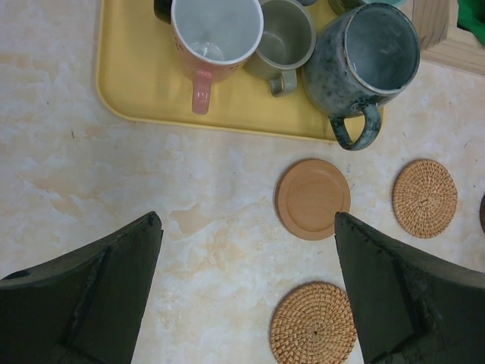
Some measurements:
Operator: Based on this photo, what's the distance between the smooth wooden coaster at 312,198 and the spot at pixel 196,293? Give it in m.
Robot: Approximately 0.158 m.
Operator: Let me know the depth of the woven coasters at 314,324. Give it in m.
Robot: Approximately 0.328 m.
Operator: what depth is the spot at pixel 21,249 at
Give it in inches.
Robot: Approximately 10.2 in.
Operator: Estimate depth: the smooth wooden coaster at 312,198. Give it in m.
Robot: Approximately 0.327 m.
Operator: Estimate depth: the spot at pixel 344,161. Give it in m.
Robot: Approximately 0.343 m.
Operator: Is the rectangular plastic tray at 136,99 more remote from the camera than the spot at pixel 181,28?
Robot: Yes.
